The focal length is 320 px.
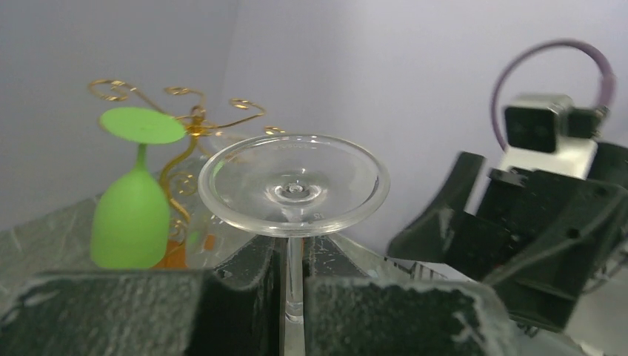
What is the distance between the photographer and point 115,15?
549 mm

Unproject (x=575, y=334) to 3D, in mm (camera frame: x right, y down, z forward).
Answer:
(698, 412, 843)

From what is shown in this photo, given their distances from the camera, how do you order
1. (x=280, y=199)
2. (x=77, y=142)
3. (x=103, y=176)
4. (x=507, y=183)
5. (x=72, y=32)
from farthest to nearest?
(x=103, y=176)
(x=77, y=142)
(x=72, y=32)
(x=507, y=183)
(x=280, y=199)

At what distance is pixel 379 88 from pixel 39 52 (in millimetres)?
635

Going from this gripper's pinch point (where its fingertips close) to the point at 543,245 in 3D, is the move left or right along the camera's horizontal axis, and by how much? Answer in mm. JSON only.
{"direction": "right", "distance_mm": 152}

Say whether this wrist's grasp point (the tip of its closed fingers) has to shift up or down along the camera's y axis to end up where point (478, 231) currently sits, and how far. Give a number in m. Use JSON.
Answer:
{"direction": "down", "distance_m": 0.024}

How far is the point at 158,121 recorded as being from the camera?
13.07 inches

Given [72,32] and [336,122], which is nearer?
[72,32]

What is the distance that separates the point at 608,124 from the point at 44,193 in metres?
1.087

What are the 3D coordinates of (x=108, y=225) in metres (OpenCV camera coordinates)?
(-0.217, 0.048, 0.336)

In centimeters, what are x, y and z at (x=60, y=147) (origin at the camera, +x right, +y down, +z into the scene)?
(-46.0, -5.8, 57.5)

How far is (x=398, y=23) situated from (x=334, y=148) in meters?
0.672

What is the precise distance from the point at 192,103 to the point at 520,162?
30.81 inches

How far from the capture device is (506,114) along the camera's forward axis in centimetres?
25.6

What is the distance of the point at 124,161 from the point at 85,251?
0.234 m

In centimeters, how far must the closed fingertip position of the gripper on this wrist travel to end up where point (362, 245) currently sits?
79.9

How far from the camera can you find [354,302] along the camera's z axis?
0.033 m

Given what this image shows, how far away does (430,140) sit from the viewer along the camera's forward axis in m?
0.752

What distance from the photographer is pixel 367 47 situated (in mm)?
736

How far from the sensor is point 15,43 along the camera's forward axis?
0.446m

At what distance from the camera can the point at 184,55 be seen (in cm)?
73.5

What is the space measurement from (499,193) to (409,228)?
8.4 cm

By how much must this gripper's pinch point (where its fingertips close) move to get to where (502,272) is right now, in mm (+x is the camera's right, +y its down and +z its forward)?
(126, 41, 52)

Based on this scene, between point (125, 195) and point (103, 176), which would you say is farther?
point (103, 176)

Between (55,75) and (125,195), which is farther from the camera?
(55,75)

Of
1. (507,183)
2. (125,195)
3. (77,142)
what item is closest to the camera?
(507,183)

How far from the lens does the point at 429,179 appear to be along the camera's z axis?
783 mm
